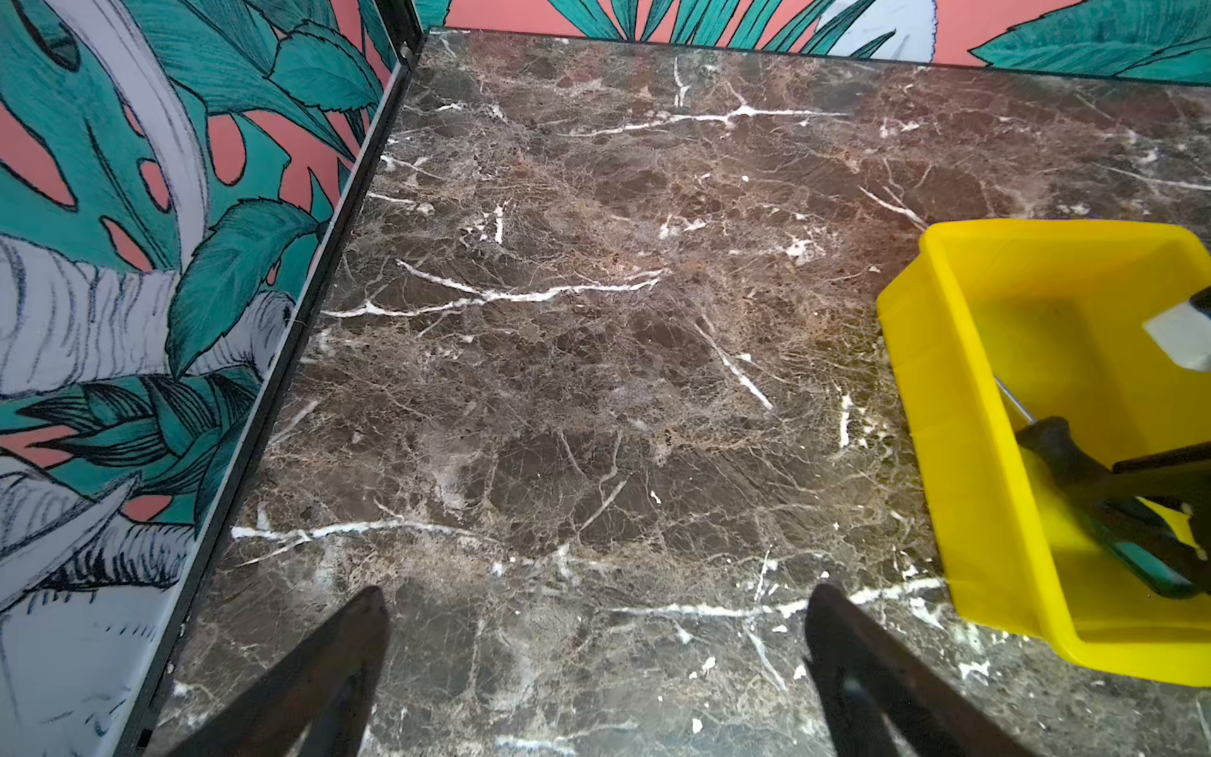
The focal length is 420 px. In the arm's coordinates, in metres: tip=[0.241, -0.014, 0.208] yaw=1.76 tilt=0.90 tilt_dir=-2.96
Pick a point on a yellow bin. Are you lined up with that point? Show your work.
Yellow bin: pixel (1028, 301)
Going straight down, the gripper lands at: (594, 587)
Gap right in the image ≈ 0.345 m
Gap up in the image ≈ 0.192 m
Image right, in the arm's axes = (cos(yaw), sin(yaw)) = (cos(1.76), sin(1.76)) = (-0.188, 0.982)
Image up, in the arm's axes = (-sin(yaw), cos(yaw)) = (-0.982, -0.188)
Move = gap right · image right + gap up · image up = 0.345 · (-0.188, 0.982) + 0.192 · (-0.982, -0.188) = (-0.253, 0.303) m
Target = tip + move = (0.241, -0.014) + (-0.253, 0.303) = (-0.012, 0.289) m
Length of the move = √((-0.253)² + 0.303²) = 0.395 m
Lined up (within 0.02 m)? 0.395 ≥ 0.02, so no
